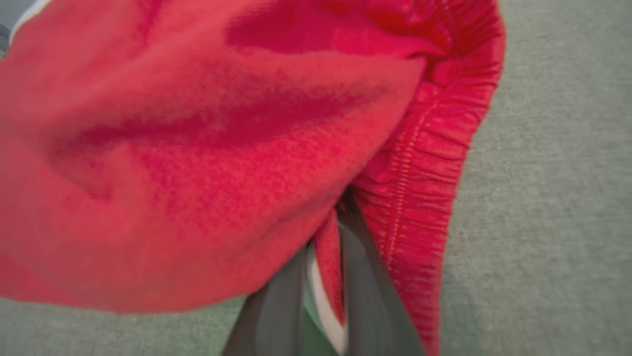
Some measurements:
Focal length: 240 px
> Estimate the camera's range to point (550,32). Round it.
9 centimetres.
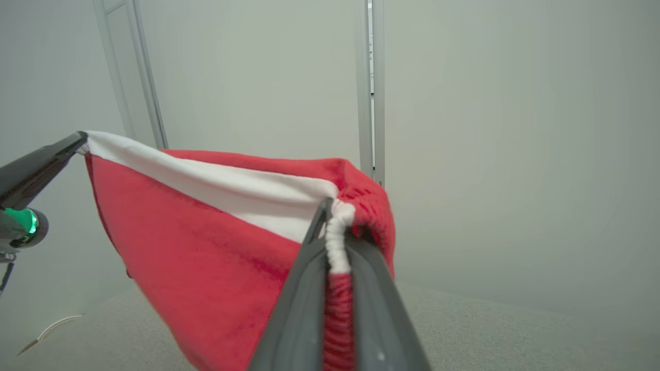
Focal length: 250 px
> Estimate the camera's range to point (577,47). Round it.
50 centimetres.
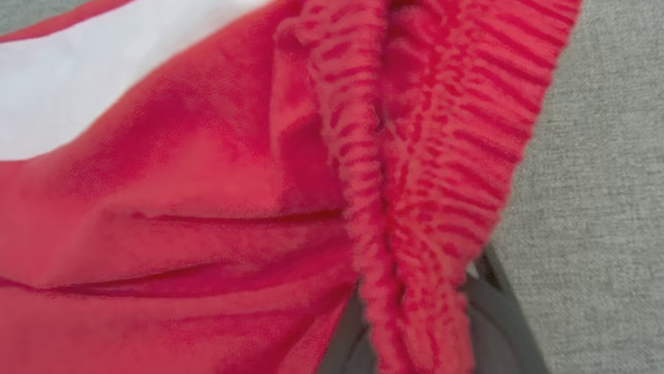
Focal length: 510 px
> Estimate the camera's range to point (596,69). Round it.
14 centimetres.
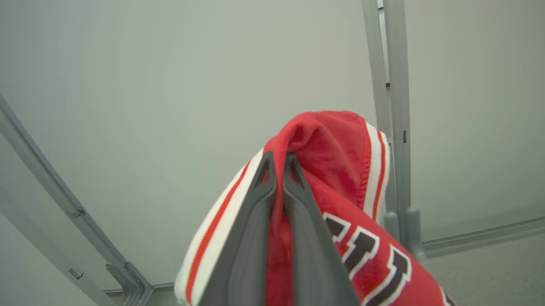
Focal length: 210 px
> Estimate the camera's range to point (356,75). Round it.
47 centimetres.
